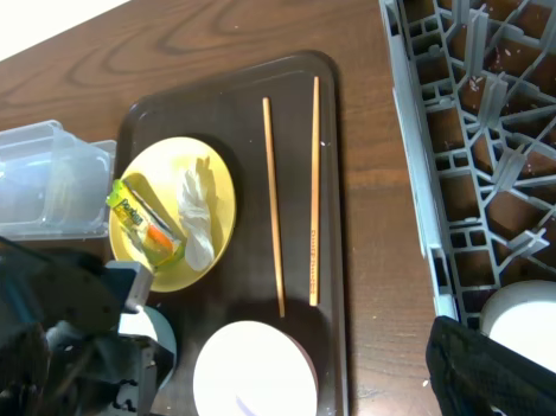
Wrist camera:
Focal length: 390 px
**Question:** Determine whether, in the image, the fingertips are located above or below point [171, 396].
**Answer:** The fingertips appear above point [171, 396] in the image.

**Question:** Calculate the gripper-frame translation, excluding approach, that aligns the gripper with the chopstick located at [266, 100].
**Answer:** Move the gripper 3.8 cm to the right and 0.5 cm up.

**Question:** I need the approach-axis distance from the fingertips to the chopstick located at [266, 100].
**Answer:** About 37.7 cm, forward only.

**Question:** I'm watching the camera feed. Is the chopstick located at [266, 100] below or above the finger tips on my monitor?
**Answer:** The chopstick located at [266, 100] appears above the finger tips in the 2D image.

